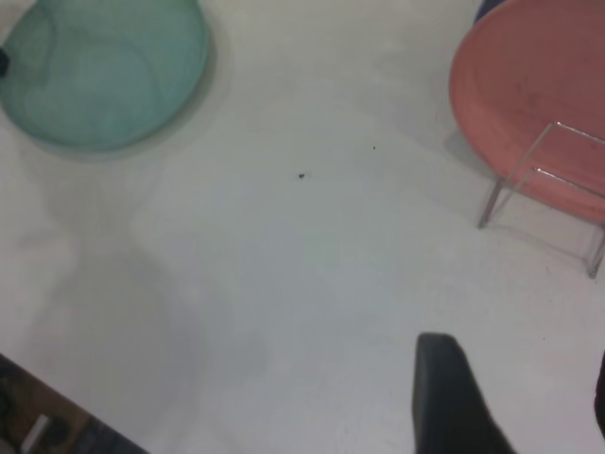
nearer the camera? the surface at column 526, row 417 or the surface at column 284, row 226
the surface at column 526, row 417
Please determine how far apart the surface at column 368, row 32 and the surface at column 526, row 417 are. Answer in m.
0.346 m
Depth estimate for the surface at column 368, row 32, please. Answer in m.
0.524 m
